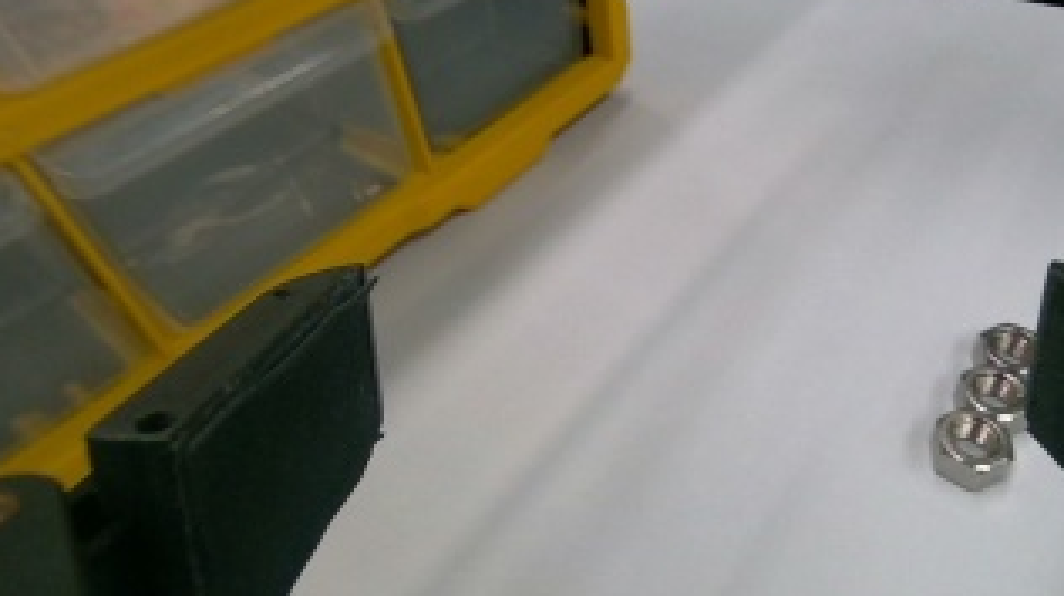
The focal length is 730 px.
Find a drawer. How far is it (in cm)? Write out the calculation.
Location: (213, 176)
Opposite edges: (103, 244), (393, 99)
Apparent span = √((393 − 103)² + (244 − 99)²) = 324 px
Actual span ≈ 11.0 cm
Depth = focal length × actual span ÷ apparent span = 730 × 11.0 ÷ 324 = 24.8 cm
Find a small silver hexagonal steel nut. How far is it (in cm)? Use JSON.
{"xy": [1005, 348], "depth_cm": 24.6}
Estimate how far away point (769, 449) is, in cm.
22.8
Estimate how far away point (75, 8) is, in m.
0.190
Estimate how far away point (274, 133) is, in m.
0.251
